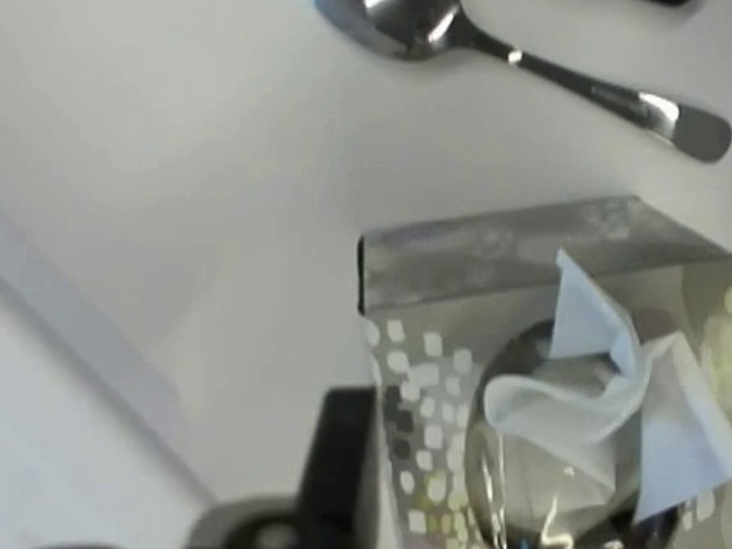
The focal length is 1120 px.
less depth (the surface at (397, 308) vs the surface at (105, 202)) - the surface at (397, 308)
the surface at (691, 93) z-depth - 440 mm
more distant of the surface at (465, 3) / the surface at (11, 395) - the surface at (465, 3)
